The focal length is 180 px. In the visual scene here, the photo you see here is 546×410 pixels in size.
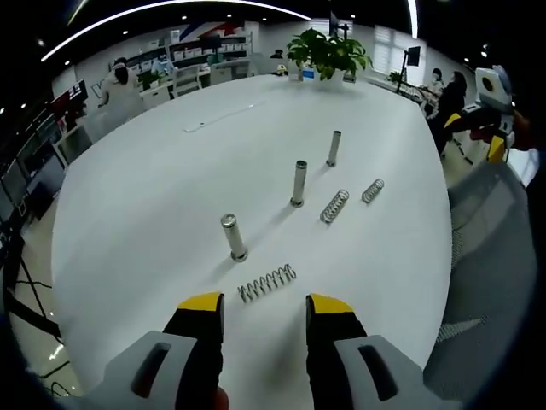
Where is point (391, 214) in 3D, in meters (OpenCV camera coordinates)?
(0.165, 0.002, 0.204)

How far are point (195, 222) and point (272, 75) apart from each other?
1.35 m

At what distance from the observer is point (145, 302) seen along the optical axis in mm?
137

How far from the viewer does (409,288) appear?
0.14 meters

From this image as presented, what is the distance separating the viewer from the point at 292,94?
0.60m

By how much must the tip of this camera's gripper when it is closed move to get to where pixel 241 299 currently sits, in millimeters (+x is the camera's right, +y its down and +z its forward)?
(-29, 18, 31)

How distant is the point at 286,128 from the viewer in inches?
14.33

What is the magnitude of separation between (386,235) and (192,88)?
315.2cm

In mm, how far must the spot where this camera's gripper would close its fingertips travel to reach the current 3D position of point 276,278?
45

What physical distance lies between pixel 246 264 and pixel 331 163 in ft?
0.67

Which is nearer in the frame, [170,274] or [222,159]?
[170,274]

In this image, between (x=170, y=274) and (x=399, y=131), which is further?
(x=399, y=131)

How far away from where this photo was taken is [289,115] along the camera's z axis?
420mm

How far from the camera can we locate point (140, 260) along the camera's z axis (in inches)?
6.64

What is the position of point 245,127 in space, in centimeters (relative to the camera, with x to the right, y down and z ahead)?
(-5.4, -19.2, 37.3)

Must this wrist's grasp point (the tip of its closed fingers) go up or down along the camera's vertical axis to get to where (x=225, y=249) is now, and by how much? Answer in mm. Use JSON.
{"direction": "up", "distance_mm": 21}

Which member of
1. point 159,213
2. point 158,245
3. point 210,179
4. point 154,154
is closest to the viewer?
point 158,245

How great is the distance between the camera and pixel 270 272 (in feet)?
0.54

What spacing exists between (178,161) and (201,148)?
54 mm

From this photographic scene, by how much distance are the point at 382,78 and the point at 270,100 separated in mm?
4781

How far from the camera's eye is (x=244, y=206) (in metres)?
0.22

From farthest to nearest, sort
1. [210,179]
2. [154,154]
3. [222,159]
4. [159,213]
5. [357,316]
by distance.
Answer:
[154,154] > [222,159] > [210,179] > [159,213] > [357,316]

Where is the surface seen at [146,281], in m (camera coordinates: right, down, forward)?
(-0.133, 0.074, 0.153)

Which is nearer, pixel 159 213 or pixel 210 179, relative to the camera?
pixel 159 213

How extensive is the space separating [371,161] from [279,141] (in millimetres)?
178

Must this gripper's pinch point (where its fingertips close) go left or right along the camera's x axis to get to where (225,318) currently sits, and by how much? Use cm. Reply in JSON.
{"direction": "left", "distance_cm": 4.1}

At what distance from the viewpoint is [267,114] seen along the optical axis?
43.0 cm
